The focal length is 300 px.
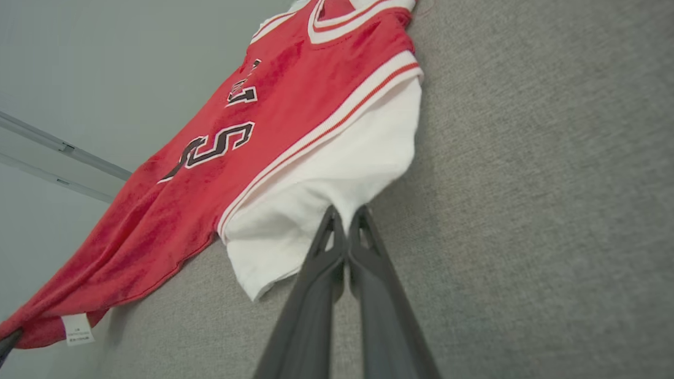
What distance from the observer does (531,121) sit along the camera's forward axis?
0.11 meters

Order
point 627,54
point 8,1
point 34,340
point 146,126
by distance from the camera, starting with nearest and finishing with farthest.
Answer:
point 627,54 < point 34,340 < point 8,1 < point 146,126

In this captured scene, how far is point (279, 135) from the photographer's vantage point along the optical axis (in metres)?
0.20

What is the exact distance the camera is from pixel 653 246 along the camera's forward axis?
80 millimetres

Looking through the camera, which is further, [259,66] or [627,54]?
[259,66]

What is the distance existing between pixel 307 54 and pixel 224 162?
10.7 centimetres

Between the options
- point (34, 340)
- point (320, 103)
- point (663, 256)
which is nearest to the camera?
point (663, 256)

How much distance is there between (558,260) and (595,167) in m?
0.03

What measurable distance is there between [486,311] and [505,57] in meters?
0.10

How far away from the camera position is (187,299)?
8.73 inches

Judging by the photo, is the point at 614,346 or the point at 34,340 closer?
the point at 614,346

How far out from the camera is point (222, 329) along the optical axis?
185 mm

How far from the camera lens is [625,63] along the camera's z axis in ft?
0.32

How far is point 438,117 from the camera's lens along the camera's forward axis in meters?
0.14

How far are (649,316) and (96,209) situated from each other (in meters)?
1.24

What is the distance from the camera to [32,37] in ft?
2.11

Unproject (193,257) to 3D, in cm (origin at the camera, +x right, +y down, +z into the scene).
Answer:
(-11.3, 5.4, 23.7)

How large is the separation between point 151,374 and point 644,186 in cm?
31.0

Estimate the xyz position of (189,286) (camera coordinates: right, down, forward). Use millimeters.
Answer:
(-111, 73, 226)

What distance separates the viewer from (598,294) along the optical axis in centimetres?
8.4

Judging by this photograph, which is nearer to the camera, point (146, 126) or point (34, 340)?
point (34, 340)

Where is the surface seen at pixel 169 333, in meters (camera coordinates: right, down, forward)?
(-0.126, 0.109, 0.224)
